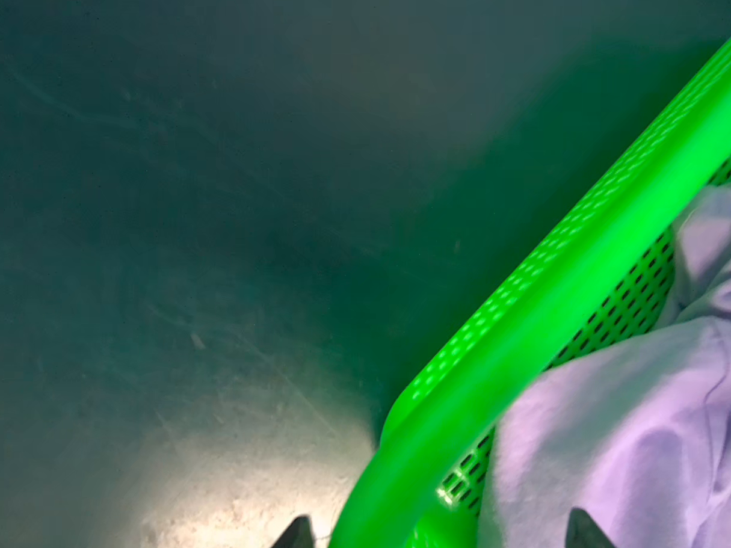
The camera depth at the point at (x=292, y=394) is 17.4 centimeters.
A string stretched from the point at (x=139, y=104) to the point at (x=253, y=134) would measure 3.5 centimeters.
As far as I can tell, the point at (x=319, y=327) is 17.2 centimeters from the camera.
